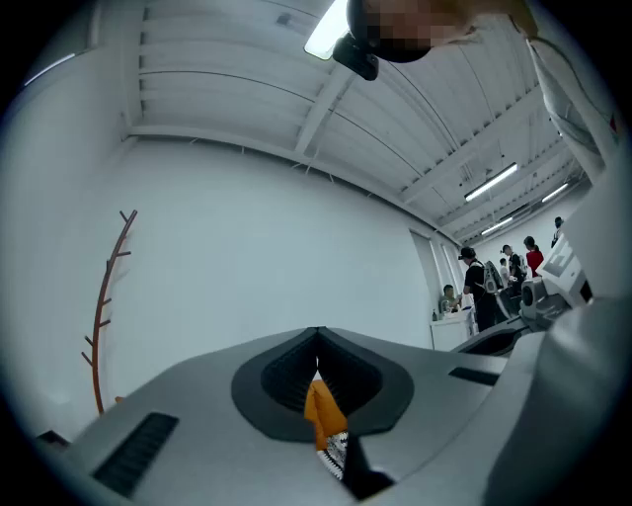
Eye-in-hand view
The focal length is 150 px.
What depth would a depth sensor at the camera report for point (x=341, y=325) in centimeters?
106.5 cm
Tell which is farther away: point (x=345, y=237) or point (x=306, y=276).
point (x=345, y=237)
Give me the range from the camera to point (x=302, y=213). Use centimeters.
128.6 cm
